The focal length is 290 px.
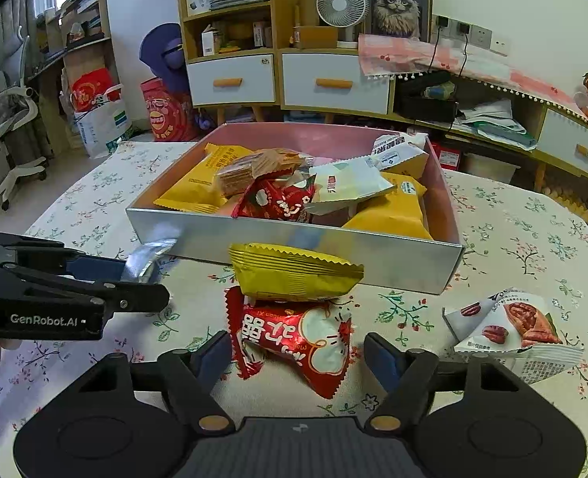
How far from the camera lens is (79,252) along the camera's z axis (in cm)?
17.0

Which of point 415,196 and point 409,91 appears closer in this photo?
point 415,196

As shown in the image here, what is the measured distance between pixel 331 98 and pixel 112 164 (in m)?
0.73

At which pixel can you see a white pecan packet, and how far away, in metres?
(513, 335), 0.111 metres

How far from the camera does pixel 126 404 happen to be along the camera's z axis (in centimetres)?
5.3

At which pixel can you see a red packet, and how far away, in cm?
[296,343], 13.2 cm

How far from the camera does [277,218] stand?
18.8 centimetres

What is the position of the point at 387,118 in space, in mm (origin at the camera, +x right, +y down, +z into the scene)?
(308, -408, 890)

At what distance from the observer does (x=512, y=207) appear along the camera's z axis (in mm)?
270

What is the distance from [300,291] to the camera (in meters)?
0.13

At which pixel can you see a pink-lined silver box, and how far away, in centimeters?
(398, 260), 17.4 centimeters

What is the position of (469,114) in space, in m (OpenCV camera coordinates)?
(0.570, -0.425, 0.780)

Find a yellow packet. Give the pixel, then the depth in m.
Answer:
(292,276), 0.125 m

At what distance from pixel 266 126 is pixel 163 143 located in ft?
0.70

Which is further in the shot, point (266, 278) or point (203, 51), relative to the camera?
point (203, 51)

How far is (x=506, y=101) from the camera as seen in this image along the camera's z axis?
0.73 metres

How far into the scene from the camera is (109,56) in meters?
1.27

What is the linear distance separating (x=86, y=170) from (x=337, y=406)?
5.500ft

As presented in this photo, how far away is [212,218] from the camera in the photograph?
190 mm

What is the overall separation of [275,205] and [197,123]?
1260mm

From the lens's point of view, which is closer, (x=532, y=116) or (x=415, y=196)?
(x=415, y=196)
